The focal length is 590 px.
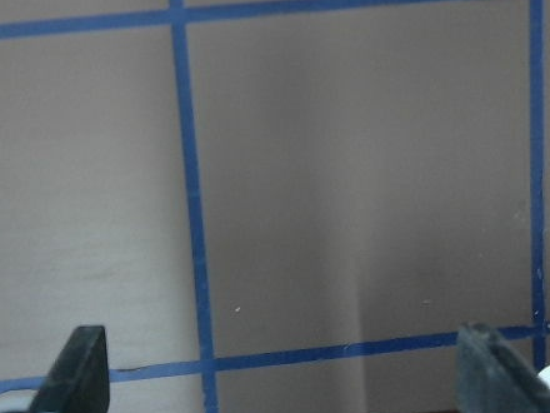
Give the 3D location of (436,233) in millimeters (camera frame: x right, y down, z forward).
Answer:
(114, 19, 421)

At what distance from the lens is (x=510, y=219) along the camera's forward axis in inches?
16.71

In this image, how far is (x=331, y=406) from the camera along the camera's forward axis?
0.43 m

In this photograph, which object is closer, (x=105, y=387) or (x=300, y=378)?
(x=105, y=387)

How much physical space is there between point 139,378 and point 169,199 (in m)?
0.13

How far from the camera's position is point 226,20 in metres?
0.39

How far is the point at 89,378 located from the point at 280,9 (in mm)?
315

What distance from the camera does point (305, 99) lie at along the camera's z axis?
39.9 centimetres

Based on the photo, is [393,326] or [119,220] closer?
[119,220]

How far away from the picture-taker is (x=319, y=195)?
16.09 inches

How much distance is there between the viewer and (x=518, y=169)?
1.378ft

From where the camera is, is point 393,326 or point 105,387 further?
point 393,326

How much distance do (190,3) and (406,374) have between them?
0.990 feet

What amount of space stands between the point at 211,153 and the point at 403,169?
133mm

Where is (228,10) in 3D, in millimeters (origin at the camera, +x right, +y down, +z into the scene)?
(-31, -130, 384)

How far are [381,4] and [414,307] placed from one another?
212mm

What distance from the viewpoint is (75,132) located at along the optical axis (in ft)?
1.27

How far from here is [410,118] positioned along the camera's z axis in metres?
0.41

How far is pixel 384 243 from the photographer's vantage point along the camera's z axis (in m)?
0.42

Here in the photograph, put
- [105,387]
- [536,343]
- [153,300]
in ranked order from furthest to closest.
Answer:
[536,343] → [153,300] → [105,387]

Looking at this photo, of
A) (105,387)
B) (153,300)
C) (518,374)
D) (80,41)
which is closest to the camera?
(518,374)

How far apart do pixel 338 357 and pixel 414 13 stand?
0.805ft

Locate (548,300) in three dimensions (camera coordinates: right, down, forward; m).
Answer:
(0.196, 0.068, 0.436)
